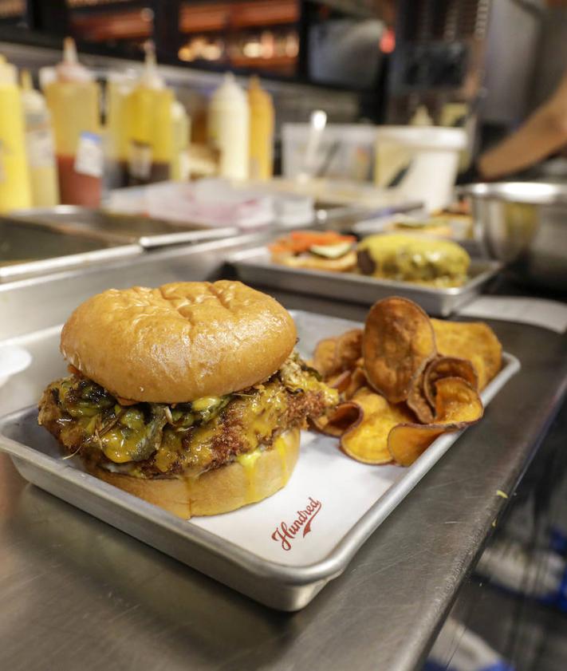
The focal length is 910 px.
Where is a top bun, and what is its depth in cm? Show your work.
Location: (179, 339)
Edges: (61, 345), (295, 334)
Apparent span = sqrt((295 - 61)**2 + (345 - 334)**2) = 234 px
Real span ~ 11.9 cm
Distance = focal length * real span / apparent span = 910 * 11.9 / 234 = 46.3 cm
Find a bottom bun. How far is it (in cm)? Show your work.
Location: (217, 481)
Edges: (89, 471), (293, 467)
Apparent span = sqrt((293 - 89)**2 + (471 - 467)**2) = 204 px
Real span ~ 10.3 cm
Distance = focal length * real span / apparent span = 910 * 10.3 / 204 = 45.9 cm
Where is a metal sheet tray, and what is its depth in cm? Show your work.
Location: (359, 285)
Edges: (234, 268), (478, 292)
Apparent span = sqrt((478 - 234)**2 + (292 - 268)**2) = 245 px
Real span ~ 22.5 cm
Distance = focal length * real span / apparent span = 910 * 22.5 / 245 = 83.6 cm
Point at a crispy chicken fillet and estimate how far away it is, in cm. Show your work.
Location: (180, 423)
Edges: (51, 432), (336, 401)
Apparent span = sqrt((336 - 51)**2 + (432 - 401)**2) = 287 px
Real span ~ 14.5 cm
Distance = focal length * real span / apparent span = 910 * 14.5 / 287 = 46.0 cm
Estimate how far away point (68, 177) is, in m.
1.079
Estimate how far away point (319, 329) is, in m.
0.665
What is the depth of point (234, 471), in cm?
45.9
